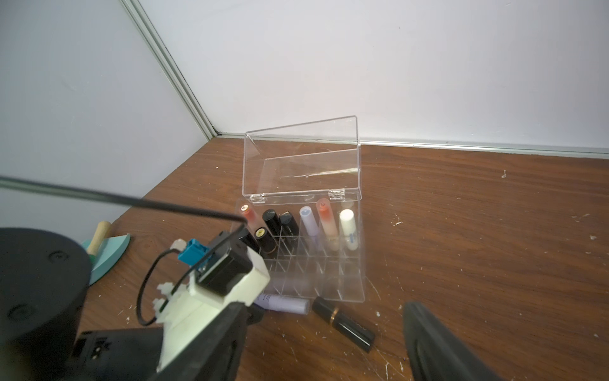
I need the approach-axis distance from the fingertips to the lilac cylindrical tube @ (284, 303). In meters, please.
0.131 meters.
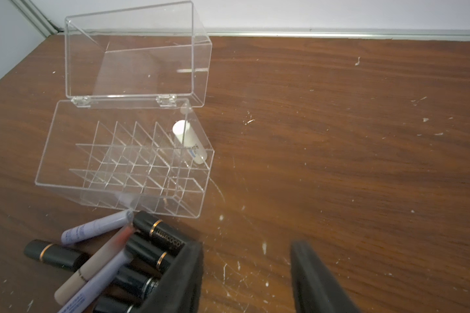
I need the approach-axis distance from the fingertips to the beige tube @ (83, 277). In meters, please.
0.081 meters.
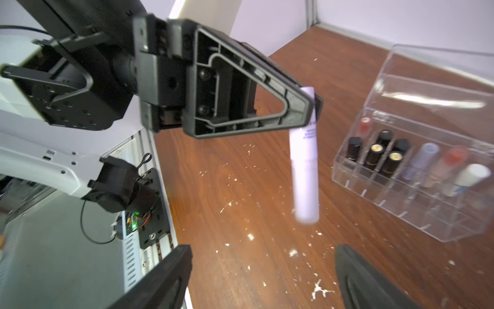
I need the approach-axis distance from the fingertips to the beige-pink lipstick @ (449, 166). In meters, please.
0.148 meters.
